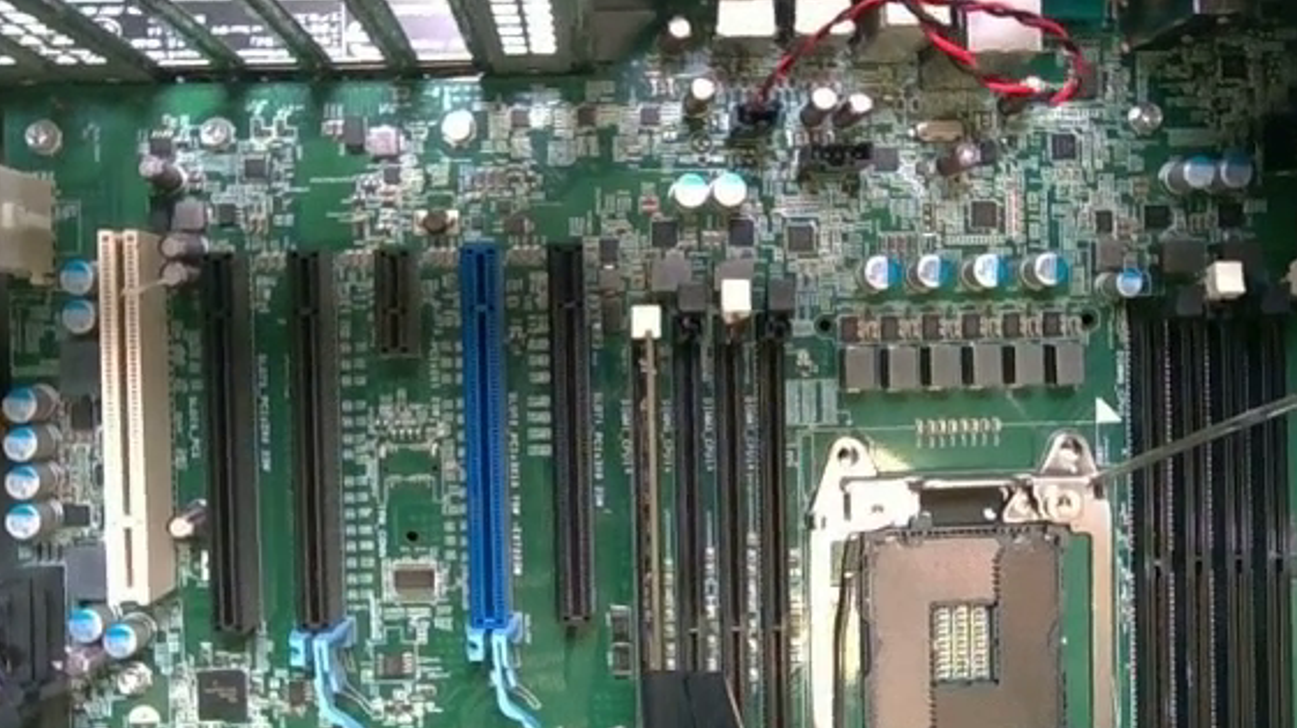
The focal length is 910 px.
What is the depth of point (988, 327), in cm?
22.7
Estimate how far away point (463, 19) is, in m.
0.189
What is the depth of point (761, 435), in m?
0.223
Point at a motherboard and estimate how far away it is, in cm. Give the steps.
Location: (451, 405)
Edges: (13, 468), (1269, 399)
Size in pixels = sqrt((1269 - 13)^2 + (468 - 399)^2) = 1258 px
True size ≈ 30.5 cm
Depth = focal length * true size / size in pixels = 910 * 30.5 / 1258 = 22.1 cm
